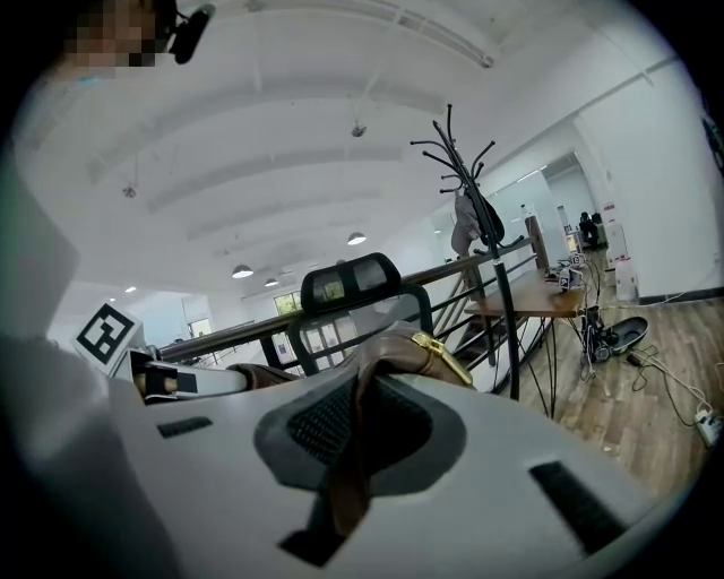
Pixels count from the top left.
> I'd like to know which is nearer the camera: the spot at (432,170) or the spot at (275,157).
The spot at (275,157)
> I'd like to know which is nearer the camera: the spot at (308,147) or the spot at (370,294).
The spot at (370,294)
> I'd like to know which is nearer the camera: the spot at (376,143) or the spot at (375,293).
The spot at (375,293)
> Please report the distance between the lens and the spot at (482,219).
2.0 feet
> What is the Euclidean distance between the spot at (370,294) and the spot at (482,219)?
1.8 feet
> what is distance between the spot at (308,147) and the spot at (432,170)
7.7 feet
